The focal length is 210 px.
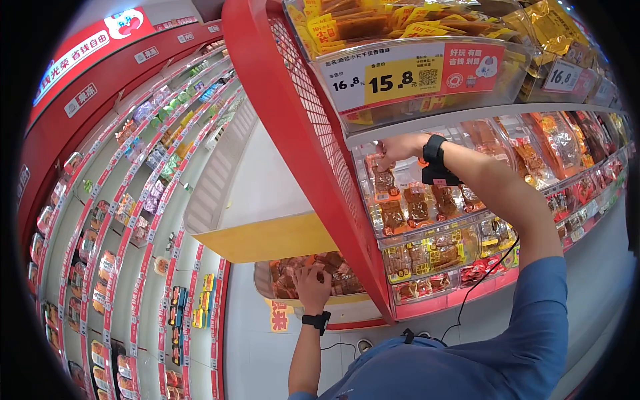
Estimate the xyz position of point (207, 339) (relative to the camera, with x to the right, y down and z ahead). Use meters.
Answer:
(-0.952, 1.048, 1.109)

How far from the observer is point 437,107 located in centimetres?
17.6

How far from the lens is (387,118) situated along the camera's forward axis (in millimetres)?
191

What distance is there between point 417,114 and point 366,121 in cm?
5.7

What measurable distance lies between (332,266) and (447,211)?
1.114ft

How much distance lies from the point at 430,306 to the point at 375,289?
0.71 m

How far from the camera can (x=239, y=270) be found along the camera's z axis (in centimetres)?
164.4

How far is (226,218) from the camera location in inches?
17.02

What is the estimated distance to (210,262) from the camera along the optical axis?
5.298ft

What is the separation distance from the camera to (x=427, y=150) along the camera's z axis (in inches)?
10.83

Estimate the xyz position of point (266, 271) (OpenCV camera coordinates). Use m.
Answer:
(-0.212, 0.225, 0.631)

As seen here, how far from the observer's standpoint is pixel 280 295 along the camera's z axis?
57.1 centimetres

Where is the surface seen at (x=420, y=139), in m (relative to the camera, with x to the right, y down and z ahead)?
(0.145, -0.104, 0.292)

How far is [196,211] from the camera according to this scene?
0.37 metres

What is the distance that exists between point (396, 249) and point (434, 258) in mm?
113

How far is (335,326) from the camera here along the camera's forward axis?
1.00 m
